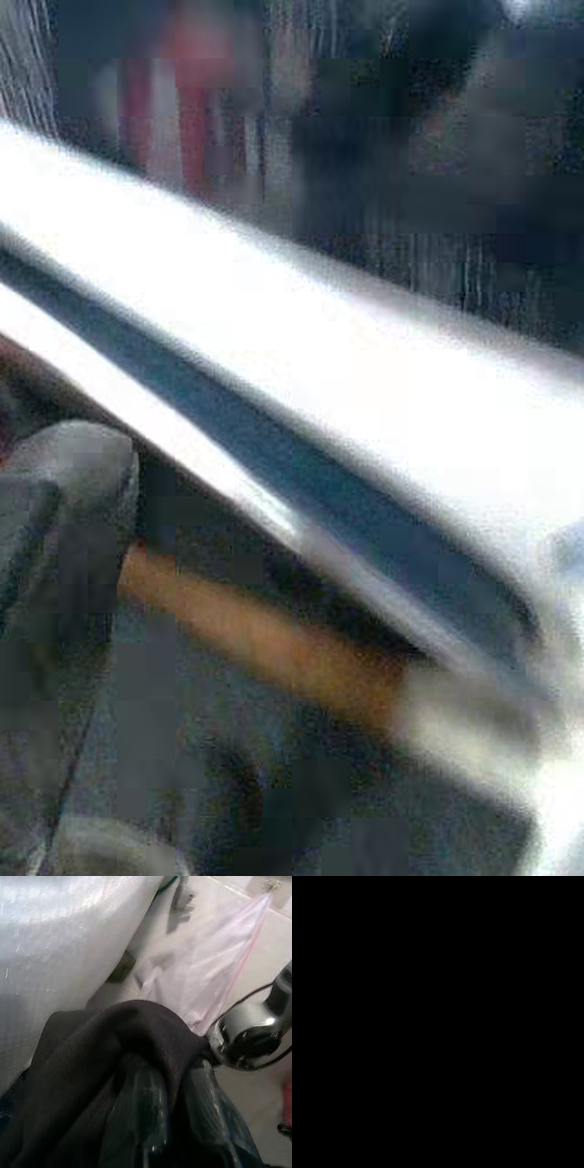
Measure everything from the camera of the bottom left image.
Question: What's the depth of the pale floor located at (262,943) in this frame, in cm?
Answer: around 46.0 cm

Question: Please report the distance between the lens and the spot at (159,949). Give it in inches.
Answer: around 20.6 in

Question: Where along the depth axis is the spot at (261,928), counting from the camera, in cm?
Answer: around 45.7 cm

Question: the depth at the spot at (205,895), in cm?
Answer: around 46.8 cm

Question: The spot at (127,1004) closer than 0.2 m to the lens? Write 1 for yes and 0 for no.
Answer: 1

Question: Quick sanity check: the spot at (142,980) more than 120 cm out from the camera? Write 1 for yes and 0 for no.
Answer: 0

